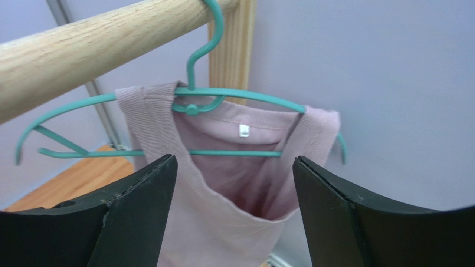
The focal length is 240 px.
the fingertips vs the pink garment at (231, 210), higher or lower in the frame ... Higher.
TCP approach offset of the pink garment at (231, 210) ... 1.1 inches.
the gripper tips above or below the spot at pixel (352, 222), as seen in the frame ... Above.
